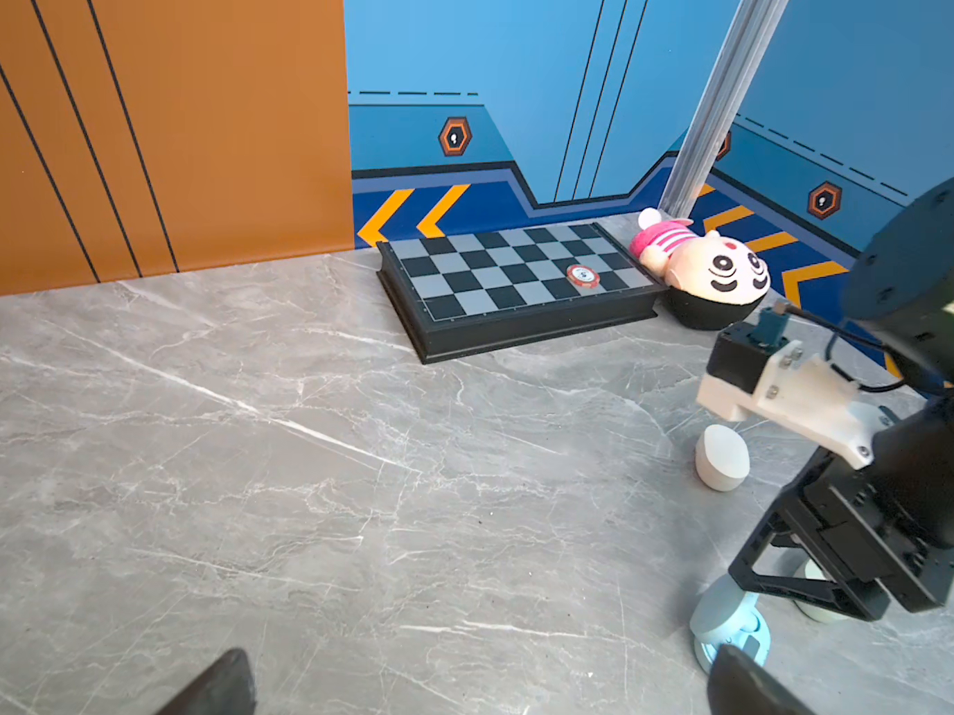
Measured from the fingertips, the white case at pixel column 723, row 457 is 15 in away.
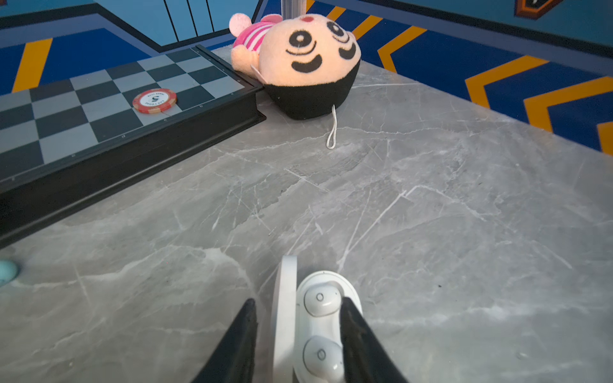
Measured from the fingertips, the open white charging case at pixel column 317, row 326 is 1 in away.
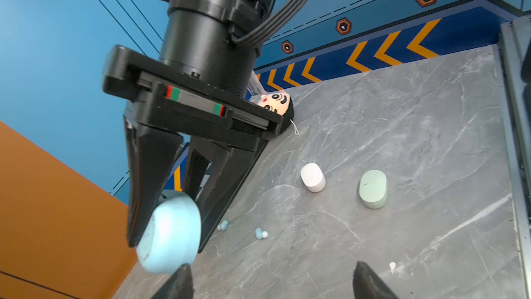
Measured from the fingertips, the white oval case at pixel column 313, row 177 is 14 in away.
